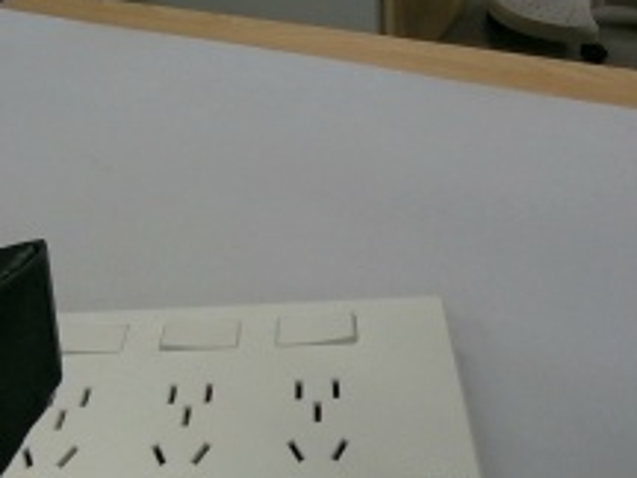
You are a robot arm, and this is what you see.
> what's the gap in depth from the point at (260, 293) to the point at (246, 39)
~264 mm
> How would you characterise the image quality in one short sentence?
The image is somewhat soft and low in resolution, with dull, even lighting.
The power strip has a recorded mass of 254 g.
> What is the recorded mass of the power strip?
254 g
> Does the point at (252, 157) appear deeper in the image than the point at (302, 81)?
No
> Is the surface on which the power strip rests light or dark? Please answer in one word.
Light
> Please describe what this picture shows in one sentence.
A white multi-socket power strip with rocker switches lies on a pale surface with a wooden edge, with a dark object at the left side of the view.
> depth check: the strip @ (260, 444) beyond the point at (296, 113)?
No
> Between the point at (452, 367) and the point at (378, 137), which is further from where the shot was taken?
The point at (378, 137)
